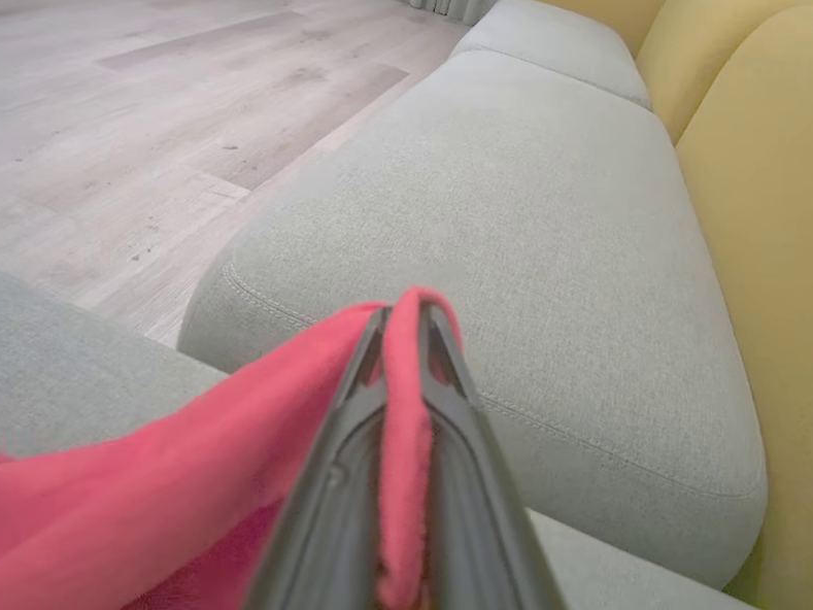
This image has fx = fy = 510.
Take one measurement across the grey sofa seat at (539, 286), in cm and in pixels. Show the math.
Actual span ≈ 51.8 cm
Opposite edges: (300, 179), (746, 379)
Apparent span = √((746 − 300)² + (379 − 179)²) = 489 px
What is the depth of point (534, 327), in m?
0.461
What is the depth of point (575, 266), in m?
0.543
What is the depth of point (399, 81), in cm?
198.5
